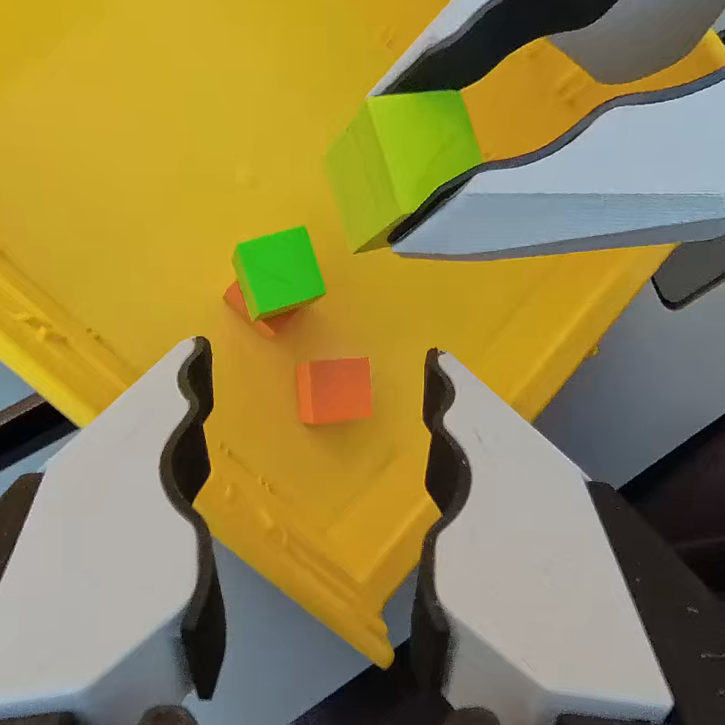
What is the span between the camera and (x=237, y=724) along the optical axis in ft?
0.789

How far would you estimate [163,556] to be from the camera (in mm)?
76

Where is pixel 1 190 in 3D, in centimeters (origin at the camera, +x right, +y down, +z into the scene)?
(-13.9, -6.5, 22.5)

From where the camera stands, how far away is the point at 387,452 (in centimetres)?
26.7

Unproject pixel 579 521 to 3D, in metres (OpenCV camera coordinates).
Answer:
(0.031, 0.023, 0.085)

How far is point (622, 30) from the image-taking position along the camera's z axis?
0.143m

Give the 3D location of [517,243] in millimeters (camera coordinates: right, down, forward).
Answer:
(30, -23, 121)

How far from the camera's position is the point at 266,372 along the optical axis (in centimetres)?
25.1

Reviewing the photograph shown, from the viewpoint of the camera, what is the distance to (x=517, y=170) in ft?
0.378

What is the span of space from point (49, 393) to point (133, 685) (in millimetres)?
95

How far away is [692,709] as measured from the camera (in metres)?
0.061

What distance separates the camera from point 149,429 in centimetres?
10.0

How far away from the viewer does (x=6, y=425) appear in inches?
8.99
